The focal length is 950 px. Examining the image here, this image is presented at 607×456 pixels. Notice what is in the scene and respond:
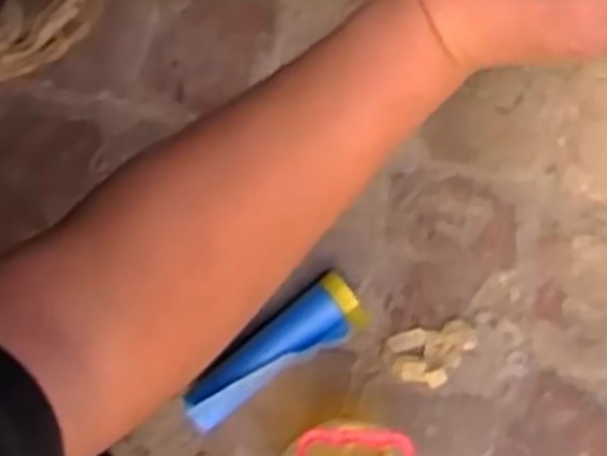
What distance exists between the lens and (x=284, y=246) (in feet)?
1.355

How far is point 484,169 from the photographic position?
0.812 metres

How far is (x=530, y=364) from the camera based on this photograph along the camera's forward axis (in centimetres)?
77.3

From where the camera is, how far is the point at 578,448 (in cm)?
73.8

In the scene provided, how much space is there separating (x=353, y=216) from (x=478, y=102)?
14.5 centimetres

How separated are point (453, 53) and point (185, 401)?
0.423 meters

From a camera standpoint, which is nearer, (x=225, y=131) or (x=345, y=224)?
(x=225, y=131)

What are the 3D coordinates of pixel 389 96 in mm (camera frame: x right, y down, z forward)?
(39, -59, 422)

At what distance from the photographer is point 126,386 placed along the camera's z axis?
0.388 m

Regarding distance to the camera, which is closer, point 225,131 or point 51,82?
point 225,131

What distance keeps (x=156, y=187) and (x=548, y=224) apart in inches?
18.70

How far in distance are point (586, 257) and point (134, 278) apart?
1.655 ft

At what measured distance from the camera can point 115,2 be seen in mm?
856

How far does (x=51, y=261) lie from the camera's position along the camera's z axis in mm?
394

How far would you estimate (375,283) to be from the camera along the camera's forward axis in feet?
2.636

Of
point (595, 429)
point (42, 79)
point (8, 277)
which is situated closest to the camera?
point (8, 277)

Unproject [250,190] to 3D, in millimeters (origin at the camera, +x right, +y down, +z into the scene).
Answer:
(-23, -16, 407)

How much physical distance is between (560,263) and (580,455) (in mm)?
156

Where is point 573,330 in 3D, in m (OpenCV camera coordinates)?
(0.221, 0.084, 0.776)

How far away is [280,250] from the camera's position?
0.412 meters

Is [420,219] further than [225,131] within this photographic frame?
Yes

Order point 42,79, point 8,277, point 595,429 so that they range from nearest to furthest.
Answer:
point 8,277 < point 595,429 < point 42,79

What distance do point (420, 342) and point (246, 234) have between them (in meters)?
0.411
